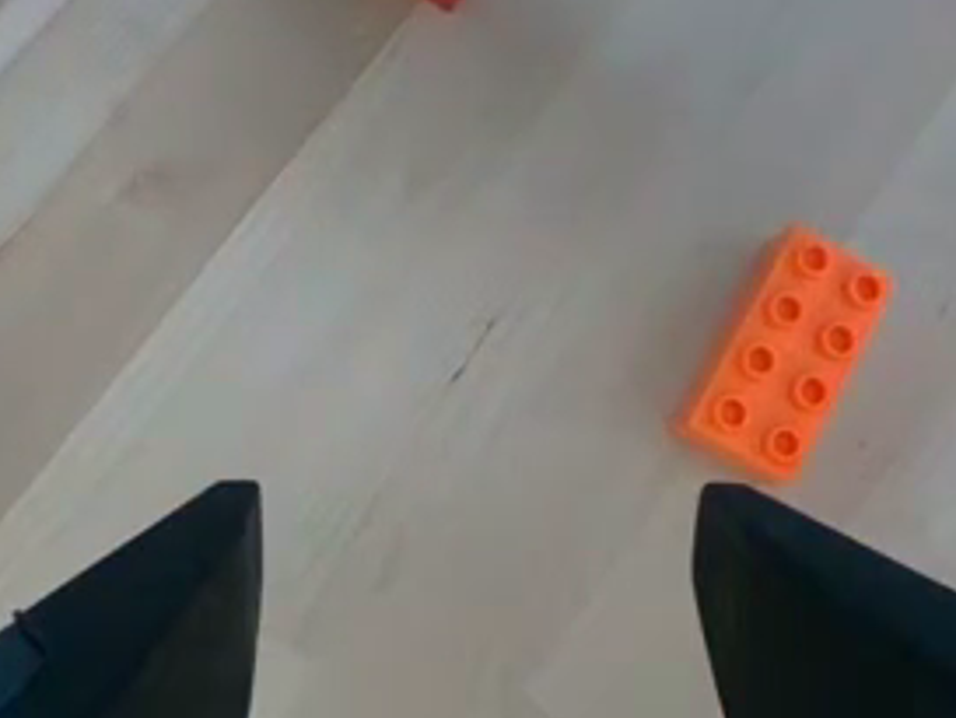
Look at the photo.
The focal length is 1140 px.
Give an estimate of the overall length of the orange block at (761,404). A rough figure will do. Answer in a sentence. -> At its longest, the orange block at (761,404) measures roughly 7 centimetres.
Would a 5 centimetres slot accommodate the orange block at (761,404) widthwise? Yes or no? -> yes
